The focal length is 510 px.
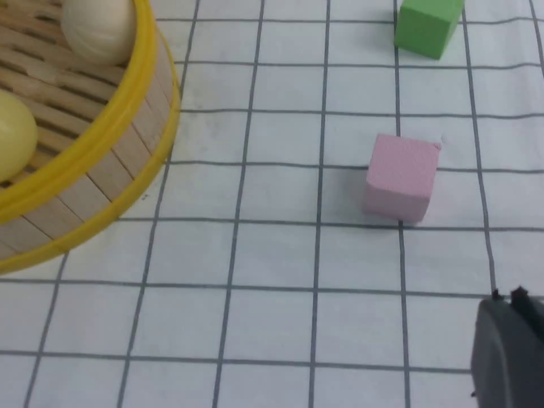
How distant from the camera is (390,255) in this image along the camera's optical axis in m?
0.286

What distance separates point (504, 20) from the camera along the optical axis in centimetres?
35.6

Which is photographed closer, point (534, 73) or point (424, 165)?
point (424, 165)

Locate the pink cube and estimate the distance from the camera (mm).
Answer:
(401, 177), 271 mm

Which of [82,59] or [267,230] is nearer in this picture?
[267,230]

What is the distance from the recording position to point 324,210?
0.995 feet

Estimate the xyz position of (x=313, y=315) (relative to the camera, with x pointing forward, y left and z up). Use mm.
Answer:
(275, -22, -60)

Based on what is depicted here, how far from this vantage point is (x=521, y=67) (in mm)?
336

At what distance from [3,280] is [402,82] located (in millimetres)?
273

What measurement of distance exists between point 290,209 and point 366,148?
6.3 cm

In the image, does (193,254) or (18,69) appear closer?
(193,254)

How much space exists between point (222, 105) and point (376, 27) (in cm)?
12.4

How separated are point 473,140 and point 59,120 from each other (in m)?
0.252

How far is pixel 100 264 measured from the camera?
30.2cm

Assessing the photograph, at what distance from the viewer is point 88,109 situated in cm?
32.0

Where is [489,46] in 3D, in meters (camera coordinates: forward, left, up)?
(0.348, -0.149, 0.108)

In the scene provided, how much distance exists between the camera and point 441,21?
31.9 centimetres

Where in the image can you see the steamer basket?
(101, 164)

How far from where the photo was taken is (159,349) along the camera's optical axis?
10.85 inches
